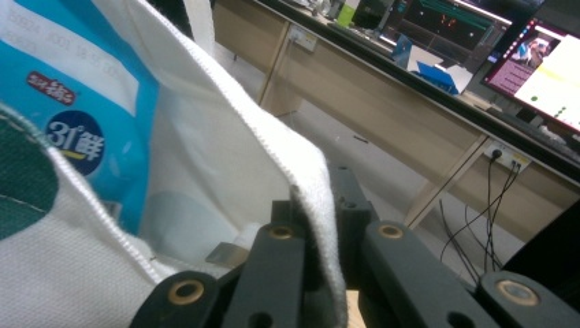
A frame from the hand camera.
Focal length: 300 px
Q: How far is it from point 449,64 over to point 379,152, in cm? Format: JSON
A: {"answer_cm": 108.0}
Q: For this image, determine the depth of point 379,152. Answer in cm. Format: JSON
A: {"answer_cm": 254.5}
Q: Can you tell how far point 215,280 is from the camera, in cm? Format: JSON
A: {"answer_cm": 5.9}
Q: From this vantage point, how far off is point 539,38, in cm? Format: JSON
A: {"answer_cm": 149.4}
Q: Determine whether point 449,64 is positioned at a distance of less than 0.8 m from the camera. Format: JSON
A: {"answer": false}
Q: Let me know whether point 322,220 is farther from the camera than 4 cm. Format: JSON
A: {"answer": true}
